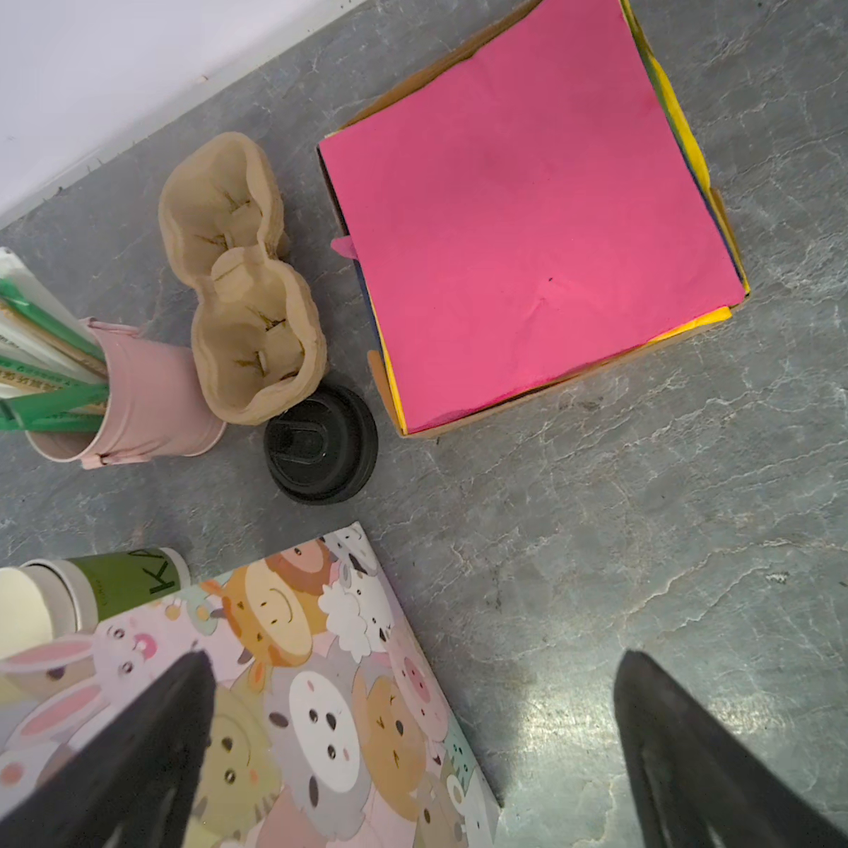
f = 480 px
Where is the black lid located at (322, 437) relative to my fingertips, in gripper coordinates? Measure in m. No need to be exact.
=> Left by 0.07 m; down by 0.09 m; forward by 0.25 m
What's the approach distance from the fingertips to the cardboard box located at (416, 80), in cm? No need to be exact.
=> Around 30 cm
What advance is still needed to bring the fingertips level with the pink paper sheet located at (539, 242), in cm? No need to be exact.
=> Around 24 cm
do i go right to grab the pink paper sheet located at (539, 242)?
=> Yes
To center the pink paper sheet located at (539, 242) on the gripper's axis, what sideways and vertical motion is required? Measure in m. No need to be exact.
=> Right by 0.08 m; up by 0.05 m
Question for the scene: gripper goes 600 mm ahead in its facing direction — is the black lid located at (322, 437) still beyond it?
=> No
